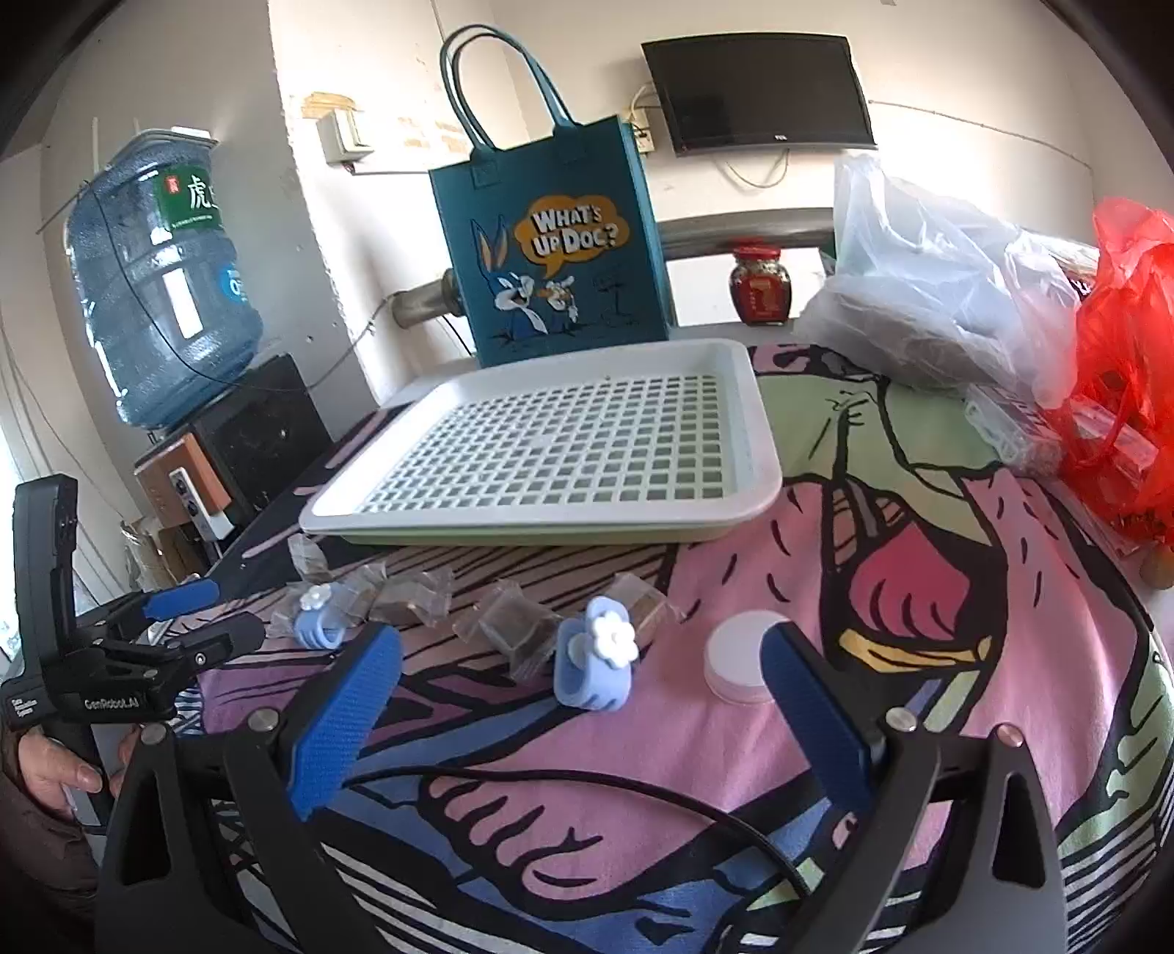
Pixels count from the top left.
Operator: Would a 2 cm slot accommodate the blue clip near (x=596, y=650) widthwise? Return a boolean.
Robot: false
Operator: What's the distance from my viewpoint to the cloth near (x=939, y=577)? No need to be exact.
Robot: approx. 16 cm
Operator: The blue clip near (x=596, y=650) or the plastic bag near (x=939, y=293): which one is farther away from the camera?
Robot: the plastic bag
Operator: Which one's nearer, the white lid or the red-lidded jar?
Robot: the white lid
